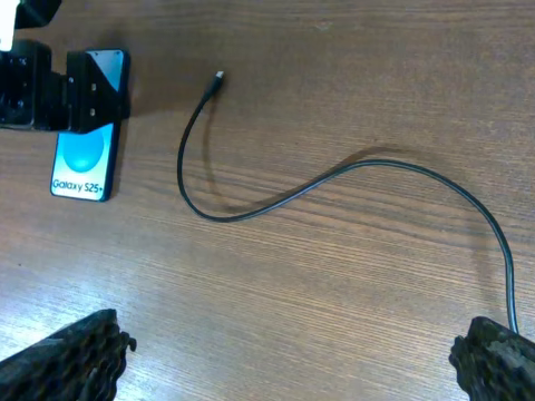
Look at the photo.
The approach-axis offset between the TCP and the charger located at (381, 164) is 20.3cm.
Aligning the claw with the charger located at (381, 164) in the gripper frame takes 6.7cm to the right and 2.3cm down.
